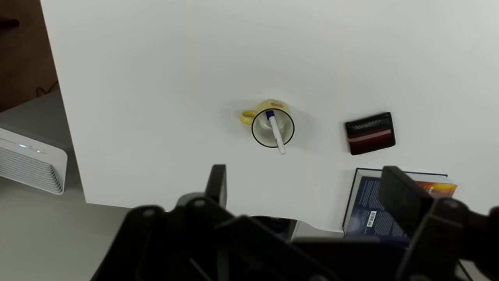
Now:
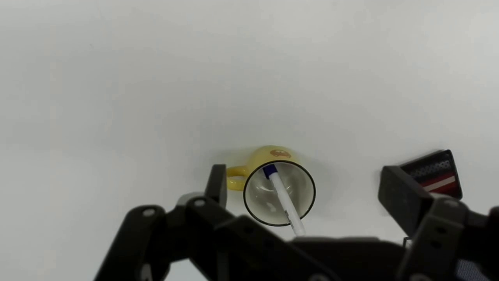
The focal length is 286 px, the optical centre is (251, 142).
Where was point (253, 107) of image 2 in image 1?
[262, 73]
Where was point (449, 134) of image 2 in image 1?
[390, 101]
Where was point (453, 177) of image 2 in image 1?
[389, 130]
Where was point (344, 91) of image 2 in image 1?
[322, 68]
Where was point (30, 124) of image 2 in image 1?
[126, 72]
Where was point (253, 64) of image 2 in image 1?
[265, 46]
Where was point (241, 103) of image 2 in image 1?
[255, 70]
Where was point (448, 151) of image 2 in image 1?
[388, 113]
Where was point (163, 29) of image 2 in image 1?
[210, 19]
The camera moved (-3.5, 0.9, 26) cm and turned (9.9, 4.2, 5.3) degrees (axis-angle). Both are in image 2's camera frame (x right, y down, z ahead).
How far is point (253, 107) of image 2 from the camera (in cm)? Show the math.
Match in image 1: (262, 73)
Lens distortion: small
Without the rotation = (262, 73) rotated by (-9.9, -4.2, -5.3) degrees = (237, 124)
Parallax in y = 124 - 107 = 17 px
Pixels from centre = 124 - 142 = -18 px
Depth = (focal length × move down - pixels from centre × move ahead) / parallax = (286 × 0.9 - (-18) × 26) / 17 = (257.4 - (-468)) / 17 = 725.4 / 17 = 42.7 cm
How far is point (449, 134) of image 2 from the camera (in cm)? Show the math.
Match in image 1: (390, 101)
Lens distortion: small
Without the rotation = (390, 101) rotated by (-9.9, -4.2, -5.3) degrees = (361, 140)
Parallax in x = 361 - 449 = -88 px
Pixels from centre = 361 - 251 = 110 px
Depth = (focal length × move right - pixels from centre × move ahead) / parallax = (286 × (-3.5) - 110 × 26) / (-88) = (-1001 - 2860) / (-88) = -3861 / (-88) = 43.9 cm
